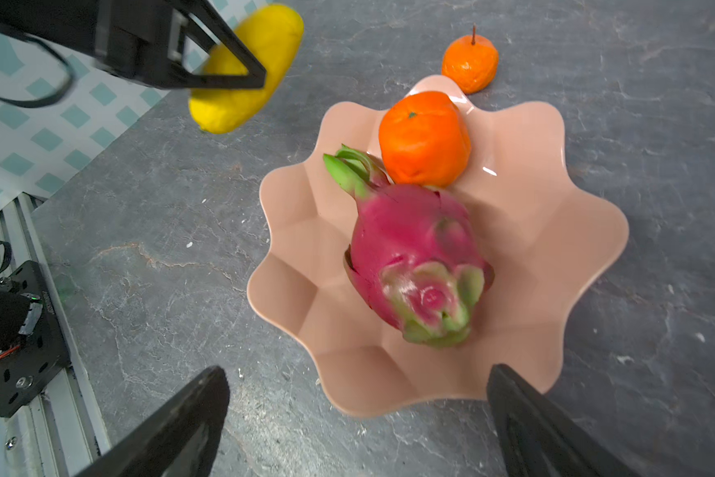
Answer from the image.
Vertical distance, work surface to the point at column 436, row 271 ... 9.5 centimeters
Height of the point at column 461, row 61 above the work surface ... 3.7 centimeters
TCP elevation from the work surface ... 13.3 centimeters
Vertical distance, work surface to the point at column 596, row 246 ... 6.2 centimeters
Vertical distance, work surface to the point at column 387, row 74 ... 0.0 centimeters
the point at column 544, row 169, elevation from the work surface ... 4.9 centimeters
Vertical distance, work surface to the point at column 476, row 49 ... 4.1 centimeters
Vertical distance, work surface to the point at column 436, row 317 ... 8.0 centimeters
